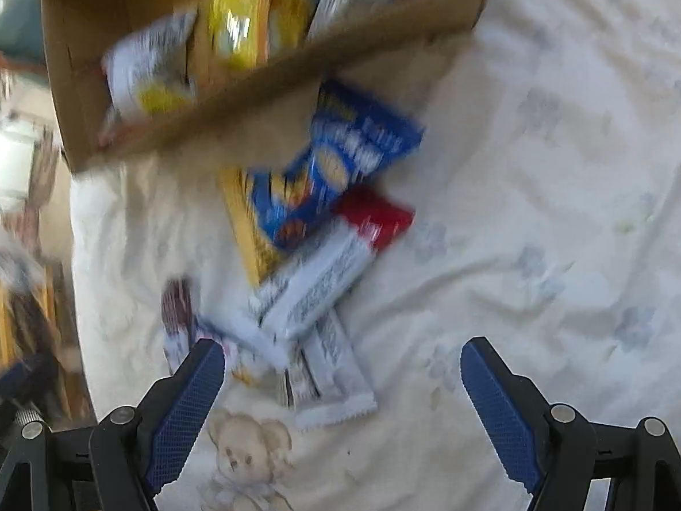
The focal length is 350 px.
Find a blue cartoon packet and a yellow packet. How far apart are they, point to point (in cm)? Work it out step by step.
Blue cartoon packet: pixel (357, 134), depth ≈ 15.8 cm
Yellow packet: pixel (239, 10), depth ≈ 15.1 cm
Difference in the image plane ≈ 9.6 cm
Depth difference = 15.8 - 15.1 = 0.7 cm
Total distance = √(difference in the image plane² + depth difference²) = √(9.6² + 0.7²) = 9.6 cm
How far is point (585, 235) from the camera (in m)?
0.136
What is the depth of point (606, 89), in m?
0.133
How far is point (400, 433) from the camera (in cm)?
16.4
